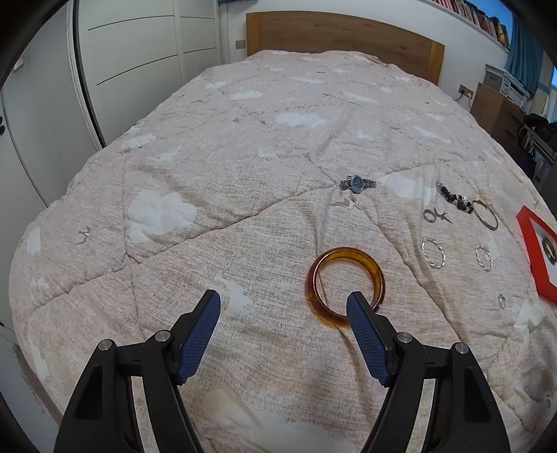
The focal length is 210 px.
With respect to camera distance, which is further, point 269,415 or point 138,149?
point 138,149

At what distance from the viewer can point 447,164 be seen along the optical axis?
33.4 cm

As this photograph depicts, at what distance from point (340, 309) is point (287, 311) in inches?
1.86

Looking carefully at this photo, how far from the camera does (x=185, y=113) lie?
1.506ft

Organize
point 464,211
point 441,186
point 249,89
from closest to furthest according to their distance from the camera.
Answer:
point 464,211
point 441,186
point 249,89

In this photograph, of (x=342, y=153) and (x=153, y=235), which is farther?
(x=342, y=153)

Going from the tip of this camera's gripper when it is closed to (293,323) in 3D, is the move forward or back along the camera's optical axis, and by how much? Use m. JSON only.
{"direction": "forward", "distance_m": 0.040}

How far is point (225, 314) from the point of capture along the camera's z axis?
17.1 cm

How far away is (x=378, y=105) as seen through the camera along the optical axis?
53.5cm

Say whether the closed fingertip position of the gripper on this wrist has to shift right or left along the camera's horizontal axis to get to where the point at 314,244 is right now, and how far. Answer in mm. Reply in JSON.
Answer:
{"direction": "right", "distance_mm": 31}

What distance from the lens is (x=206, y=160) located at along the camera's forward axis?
288mm

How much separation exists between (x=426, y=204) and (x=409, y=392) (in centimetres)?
28.0

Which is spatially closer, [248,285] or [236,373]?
[236,373]

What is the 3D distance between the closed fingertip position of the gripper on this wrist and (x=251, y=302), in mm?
60

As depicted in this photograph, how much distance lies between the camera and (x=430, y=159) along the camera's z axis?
334 millimetres

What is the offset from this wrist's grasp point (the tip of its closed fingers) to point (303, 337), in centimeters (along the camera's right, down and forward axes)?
(1.7, 4.8, 3.2)

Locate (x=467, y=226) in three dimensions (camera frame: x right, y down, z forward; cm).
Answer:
(27.3, -1.6, 23.0)

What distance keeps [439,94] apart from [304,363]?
4.800ft

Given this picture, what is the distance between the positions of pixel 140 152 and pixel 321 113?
0.396 meters

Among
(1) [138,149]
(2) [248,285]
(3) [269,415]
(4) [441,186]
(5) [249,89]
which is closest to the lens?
(3) [269,415]

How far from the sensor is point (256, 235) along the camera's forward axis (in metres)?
0.218

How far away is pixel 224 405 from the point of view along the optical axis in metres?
0.125

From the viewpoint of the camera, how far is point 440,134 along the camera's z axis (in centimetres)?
45.3

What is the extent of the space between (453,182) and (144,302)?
496mm

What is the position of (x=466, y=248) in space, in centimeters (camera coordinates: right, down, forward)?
(24.4, 1.5, 20.7)

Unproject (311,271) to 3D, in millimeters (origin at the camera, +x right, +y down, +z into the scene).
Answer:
(26, 31, 191)

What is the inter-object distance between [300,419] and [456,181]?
0.439m
